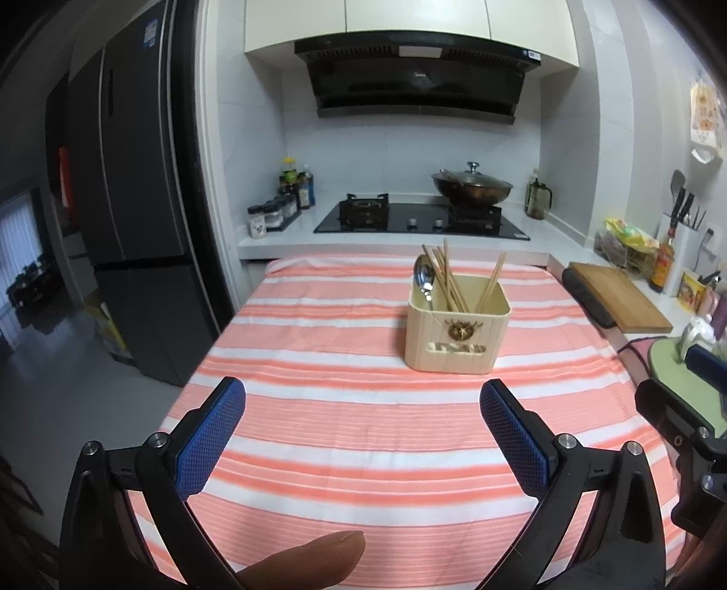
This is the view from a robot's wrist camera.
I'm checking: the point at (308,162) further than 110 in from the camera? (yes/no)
no
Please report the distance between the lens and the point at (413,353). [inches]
About 17.3 in.
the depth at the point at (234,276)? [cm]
About 86.2 cm from the camera.
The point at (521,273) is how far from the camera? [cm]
72.9 cm from the camera.
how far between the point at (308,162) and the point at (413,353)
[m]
1.145 m
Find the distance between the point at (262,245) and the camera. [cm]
The depth is 84.6 cm.
